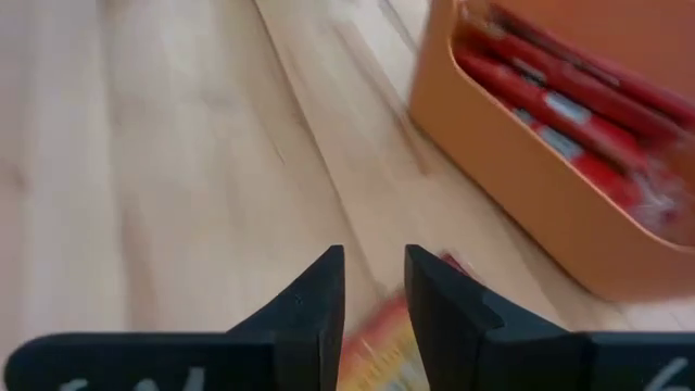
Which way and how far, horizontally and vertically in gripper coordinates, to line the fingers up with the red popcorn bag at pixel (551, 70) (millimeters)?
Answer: Go 138 mm right and 53 mm up.
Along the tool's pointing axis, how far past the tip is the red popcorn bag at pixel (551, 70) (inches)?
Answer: 6.8 in more.
